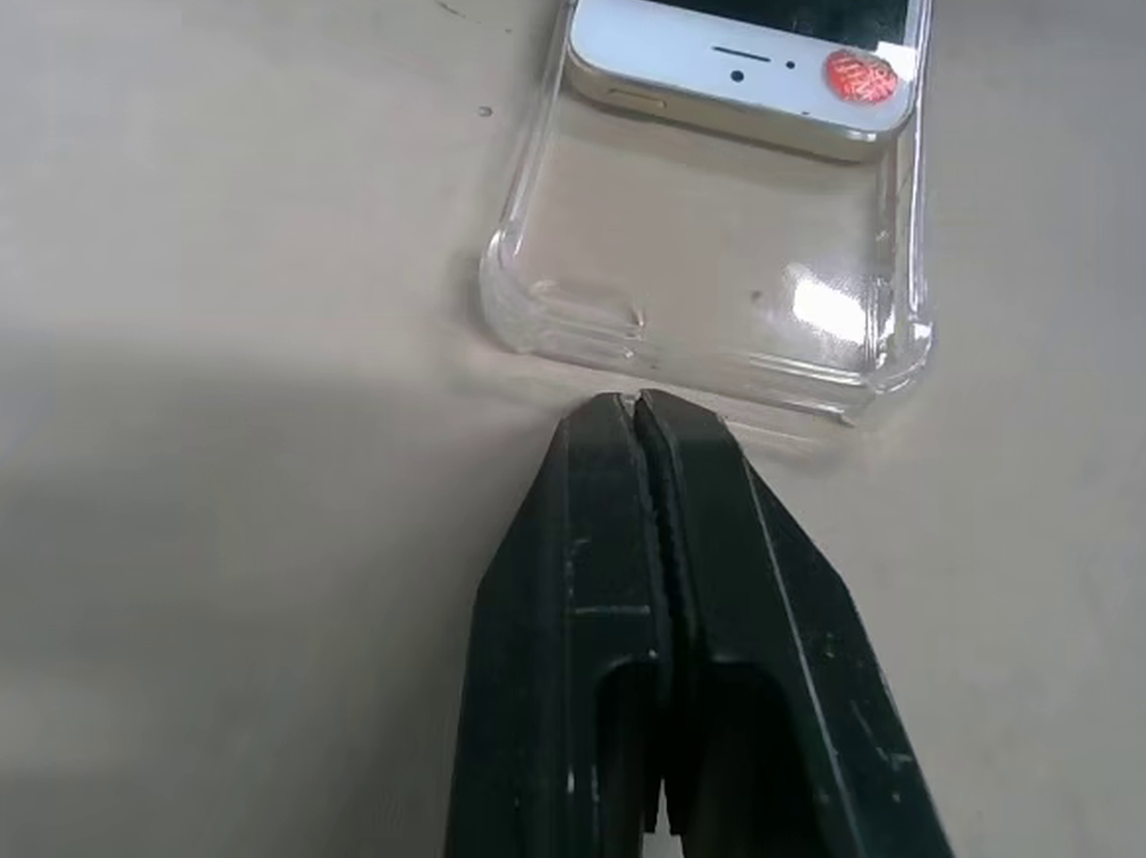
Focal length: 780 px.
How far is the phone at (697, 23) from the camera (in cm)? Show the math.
Actual size ≈ 5.7 cm
Edges: (572, 16), (927, 38)
Apparent size = sqrt((927 - 572)^2 + (38 - 16)^2) = 356 px
Distance = focal length * actual size / apparent size = 780 * 5.7 / 356 = 12.5 cm
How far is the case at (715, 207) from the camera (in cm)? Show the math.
Actual size ≈ 6.1 cm
Edges: (521, 150), (922, 269)
Apparent size = sqrt((922 - 521)^2 + (269 - 150)^2) = 418 px
Distance = focal length * actual size / apparent size = 780 * 6.1 / 418 = 11.4 cm
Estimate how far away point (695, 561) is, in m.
0.063
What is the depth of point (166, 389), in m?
0.101
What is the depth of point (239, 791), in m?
0.081
